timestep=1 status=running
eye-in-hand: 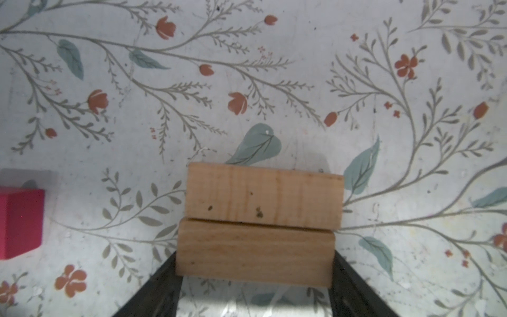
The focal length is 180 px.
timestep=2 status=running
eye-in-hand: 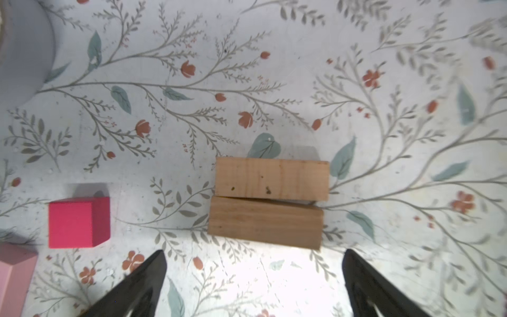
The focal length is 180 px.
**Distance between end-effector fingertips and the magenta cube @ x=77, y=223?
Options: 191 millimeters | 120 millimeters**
120 millimeters

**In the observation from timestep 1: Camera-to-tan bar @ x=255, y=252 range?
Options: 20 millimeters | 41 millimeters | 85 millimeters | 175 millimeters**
85 millimeters

